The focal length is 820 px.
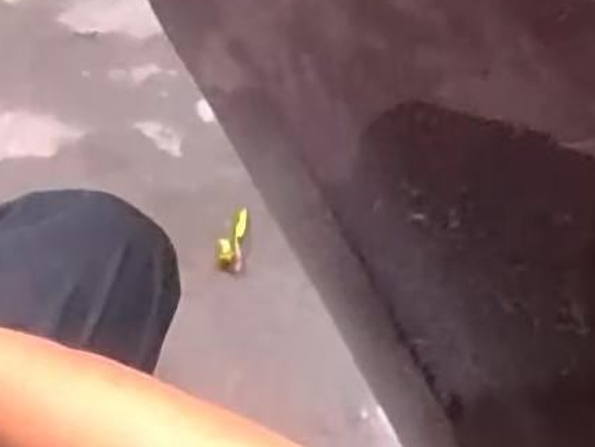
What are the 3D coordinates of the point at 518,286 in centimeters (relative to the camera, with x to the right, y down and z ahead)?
(11.8, 3.4, 45.1)

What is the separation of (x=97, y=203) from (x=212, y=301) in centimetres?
45.6

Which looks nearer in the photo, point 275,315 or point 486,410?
point 486,410

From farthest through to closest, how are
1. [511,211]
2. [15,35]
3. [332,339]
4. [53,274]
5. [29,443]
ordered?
[15,35], [332,339], [53,274], [511,211], [29,443]

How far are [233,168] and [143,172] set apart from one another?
135 mm

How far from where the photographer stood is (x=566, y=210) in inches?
16.66

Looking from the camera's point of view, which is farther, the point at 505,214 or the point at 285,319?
the point at 285,319

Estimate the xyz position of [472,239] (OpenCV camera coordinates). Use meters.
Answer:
(0.099, 0.009, 0.474)

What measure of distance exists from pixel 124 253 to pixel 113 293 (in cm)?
3.4

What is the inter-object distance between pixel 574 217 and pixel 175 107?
95.3 centimetres

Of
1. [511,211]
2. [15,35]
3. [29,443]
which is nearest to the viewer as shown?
[29,443]

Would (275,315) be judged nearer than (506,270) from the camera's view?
No

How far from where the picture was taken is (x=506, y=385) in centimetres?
47.7

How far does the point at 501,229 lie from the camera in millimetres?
456

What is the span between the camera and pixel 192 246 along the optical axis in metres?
1.145

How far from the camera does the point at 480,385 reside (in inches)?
19.34

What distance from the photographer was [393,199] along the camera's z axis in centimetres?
53.1

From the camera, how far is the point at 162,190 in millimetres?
1200

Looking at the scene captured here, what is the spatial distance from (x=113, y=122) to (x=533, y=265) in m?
0.937

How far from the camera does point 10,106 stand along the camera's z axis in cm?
123.1

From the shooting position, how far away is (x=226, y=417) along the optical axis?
0.354 metres

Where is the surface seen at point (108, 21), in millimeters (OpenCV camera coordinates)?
(-316, -338, 1360)

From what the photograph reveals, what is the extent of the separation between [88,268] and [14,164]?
61.8 cm
